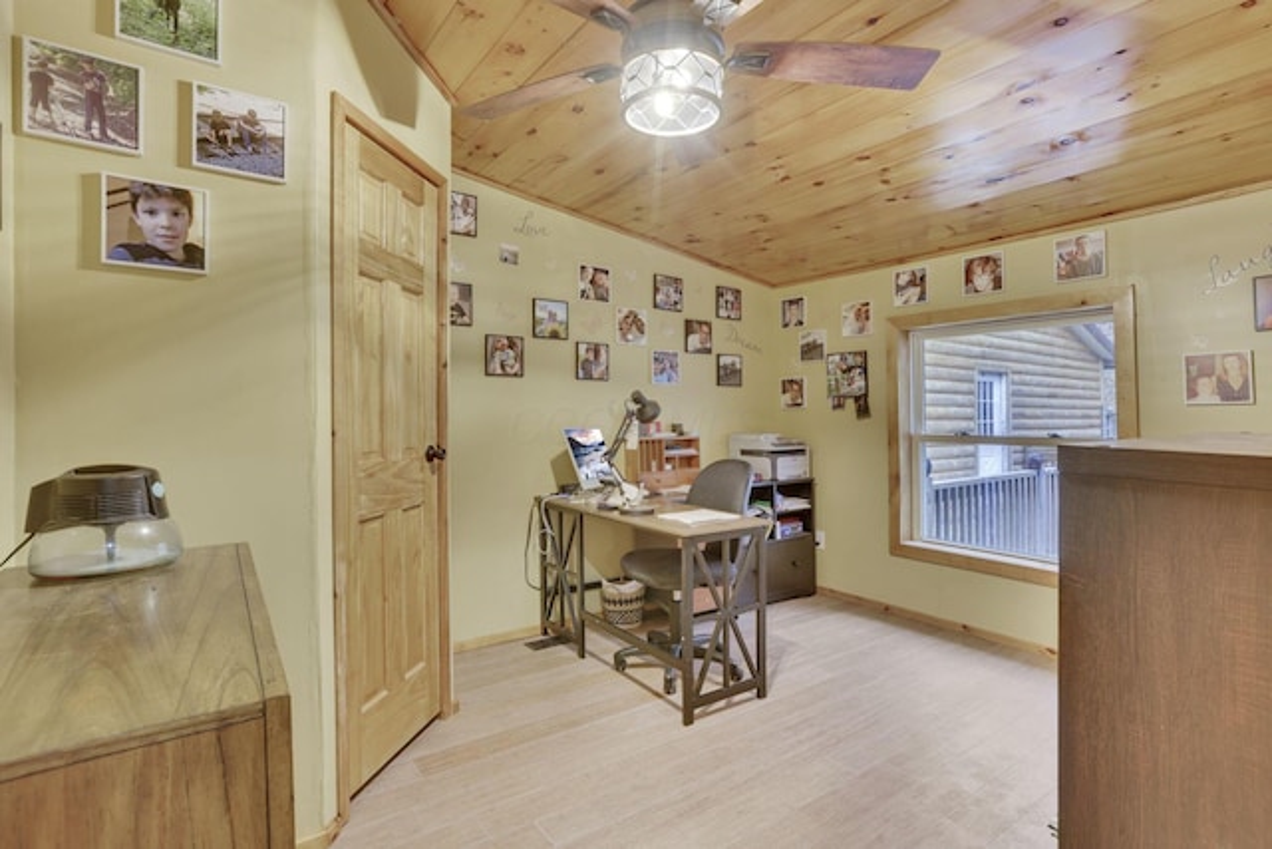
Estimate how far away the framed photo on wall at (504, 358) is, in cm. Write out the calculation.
Endpoints: (504, 334), (504, 377)
Real size ≈ 23.4 cm
Apparent size = 377 - 334 = 43 px
Focal length ≈ 620 px
Distance = focal length * real size / apparent size = 620 * 23.4 / 43 = 337.4 cm
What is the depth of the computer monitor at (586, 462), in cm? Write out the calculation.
Endpoints: (578, 427), (597, 488)
Real size ≈ 35.0 cm
Apparent size = sqrt((597 - 578)^2 + (488 - 427)^2) = 64 px
Distance = focal length * real size / apparent size = 620 * 35.0 / 64 = 339.1 cm
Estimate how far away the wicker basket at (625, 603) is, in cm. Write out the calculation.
Endpoints: (622, 579), (622, 628)
Real size ≈ 27.6 cm
Apparent size = 628 - 579 = 49 px
Distance = focal length * real size / apparent size = 620 * 27.6 / 49 = 349.2 cm
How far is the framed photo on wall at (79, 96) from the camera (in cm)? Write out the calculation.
Endpoints: (18, 84), (142, 108)
Real size ≈ 30.3 cm
Apparent size = sqrt((142 - 18)^2 + (108 - 84)^2) = 126 px
Distance = focal length * real size / apparent size = 620 * 30.3 / 126 = 149.1 cm
